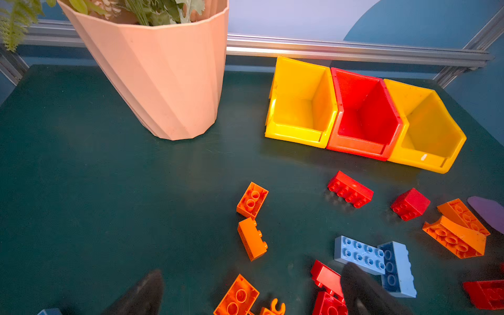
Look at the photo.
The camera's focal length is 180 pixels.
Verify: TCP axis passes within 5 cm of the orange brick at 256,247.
no
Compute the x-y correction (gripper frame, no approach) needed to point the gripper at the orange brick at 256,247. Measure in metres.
right by 0.014 m, down by 0.097 m
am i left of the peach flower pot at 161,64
no
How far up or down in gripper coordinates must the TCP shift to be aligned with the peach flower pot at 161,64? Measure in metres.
up by 0.102 m
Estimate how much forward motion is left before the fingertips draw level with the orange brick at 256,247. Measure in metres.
approx. 0.105 m
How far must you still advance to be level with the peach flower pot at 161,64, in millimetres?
approx. 177 mm
